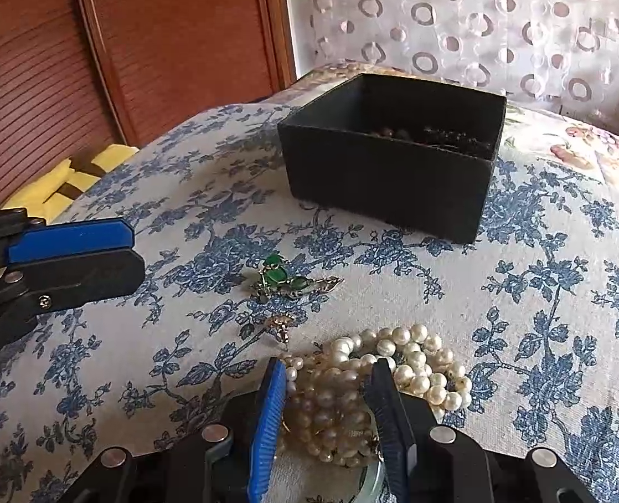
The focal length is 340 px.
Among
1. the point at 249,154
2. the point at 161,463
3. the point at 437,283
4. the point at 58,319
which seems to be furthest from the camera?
the point at 249,154

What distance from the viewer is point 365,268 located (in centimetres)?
18.3

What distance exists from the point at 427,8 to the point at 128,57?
1636mm

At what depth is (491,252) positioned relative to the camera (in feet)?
0.587

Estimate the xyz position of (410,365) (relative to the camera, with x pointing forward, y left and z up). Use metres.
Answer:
(0.124, -0.040, -0.045)

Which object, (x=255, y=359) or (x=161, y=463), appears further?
(x=255, y=359)

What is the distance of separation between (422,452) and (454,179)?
0.135m

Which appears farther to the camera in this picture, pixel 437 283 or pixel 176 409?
pixel 437 283

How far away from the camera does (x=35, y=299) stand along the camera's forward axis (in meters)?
0.084

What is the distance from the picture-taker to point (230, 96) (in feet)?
3.724

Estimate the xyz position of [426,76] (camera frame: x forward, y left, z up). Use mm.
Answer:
(1815, -695, 1096)

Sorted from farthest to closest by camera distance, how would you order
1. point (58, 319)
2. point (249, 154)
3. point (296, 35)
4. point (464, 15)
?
point (296, 35), point (464, 15), point (249, 154), point (58, 319)

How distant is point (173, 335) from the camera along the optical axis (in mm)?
169

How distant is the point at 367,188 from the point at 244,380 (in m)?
0.126

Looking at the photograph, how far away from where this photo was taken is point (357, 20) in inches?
69.91

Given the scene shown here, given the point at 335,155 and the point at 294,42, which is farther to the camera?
the point at 294,42

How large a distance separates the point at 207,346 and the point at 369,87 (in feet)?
0.793

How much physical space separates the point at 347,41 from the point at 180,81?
143.5 centimetres

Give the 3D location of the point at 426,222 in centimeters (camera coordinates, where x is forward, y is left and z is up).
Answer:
(19.1, -6.8, 1.8)

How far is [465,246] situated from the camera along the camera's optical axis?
185 mm

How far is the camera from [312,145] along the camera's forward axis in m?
0.197

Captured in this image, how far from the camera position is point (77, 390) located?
149 mm

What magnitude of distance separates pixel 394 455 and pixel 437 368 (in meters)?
0.064
